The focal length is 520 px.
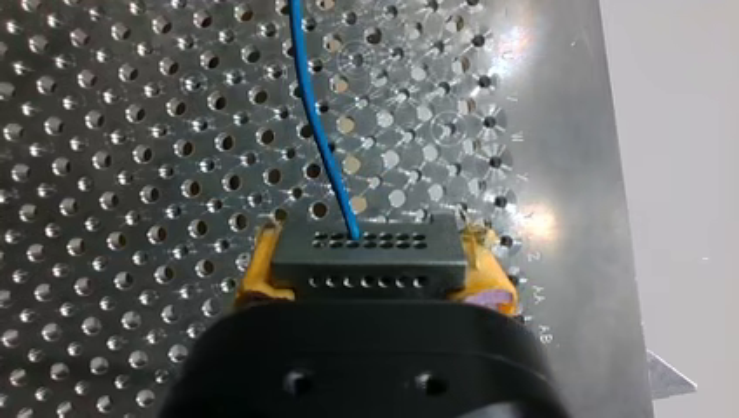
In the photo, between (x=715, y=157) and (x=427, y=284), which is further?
(x=715, y=157)

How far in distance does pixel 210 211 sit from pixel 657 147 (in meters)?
0.238

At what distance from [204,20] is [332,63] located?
67 mm

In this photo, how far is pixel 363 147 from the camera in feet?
0.879

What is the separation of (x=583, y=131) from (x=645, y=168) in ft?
0.138

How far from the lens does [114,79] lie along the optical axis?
0.859ft

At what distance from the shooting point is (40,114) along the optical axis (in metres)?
0.261

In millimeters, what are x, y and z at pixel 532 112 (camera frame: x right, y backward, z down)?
(83, -271, -57)

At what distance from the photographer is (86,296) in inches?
10.52

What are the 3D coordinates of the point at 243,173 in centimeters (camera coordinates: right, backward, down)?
(-6.5, -26.7, -2.6)

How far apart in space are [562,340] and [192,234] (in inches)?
7.88

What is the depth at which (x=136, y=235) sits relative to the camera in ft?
0.873

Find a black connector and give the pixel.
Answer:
(366, 253)

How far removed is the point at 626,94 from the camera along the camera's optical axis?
0.918 ft

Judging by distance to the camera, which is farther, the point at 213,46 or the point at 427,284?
the point at 213,46

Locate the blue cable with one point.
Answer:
(316,131)

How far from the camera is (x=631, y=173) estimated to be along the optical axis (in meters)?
0.282

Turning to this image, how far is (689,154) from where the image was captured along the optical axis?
0.925 ft
